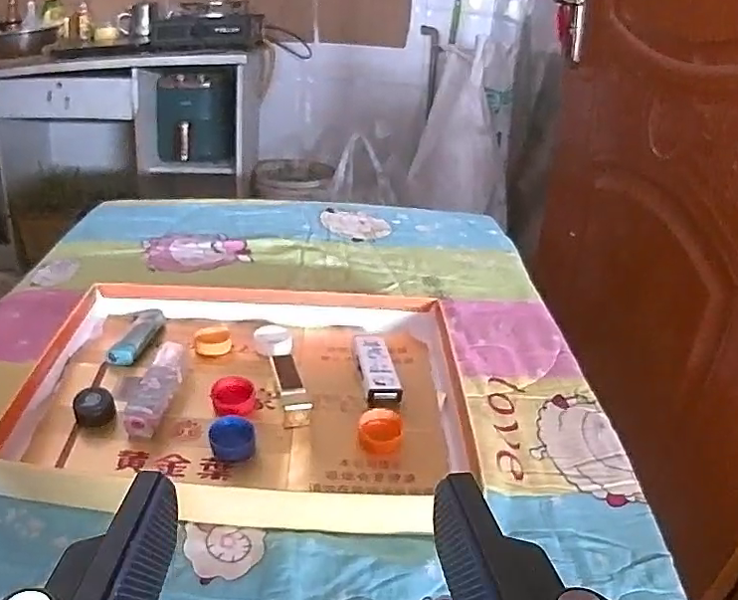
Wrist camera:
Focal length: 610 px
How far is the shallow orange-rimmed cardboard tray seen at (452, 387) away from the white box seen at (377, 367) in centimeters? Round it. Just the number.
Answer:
6
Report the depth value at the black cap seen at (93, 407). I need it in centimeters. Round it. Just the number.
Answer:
38
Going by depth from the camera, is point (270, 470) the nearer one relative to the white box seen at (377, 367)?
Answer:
Yes
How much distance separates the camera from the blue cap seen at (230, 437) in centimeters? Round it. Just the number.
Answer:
38
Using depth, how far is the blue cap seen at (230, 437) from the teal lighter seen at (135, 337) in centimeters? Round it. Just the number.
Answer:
14
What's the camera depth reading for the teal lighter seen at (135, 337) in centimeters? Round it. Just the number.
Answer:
46
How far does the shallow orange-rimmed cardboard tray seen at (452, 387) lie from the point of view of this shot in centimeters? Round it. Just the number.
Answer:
43
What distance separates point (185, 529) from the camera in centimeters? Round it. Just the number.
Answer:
32
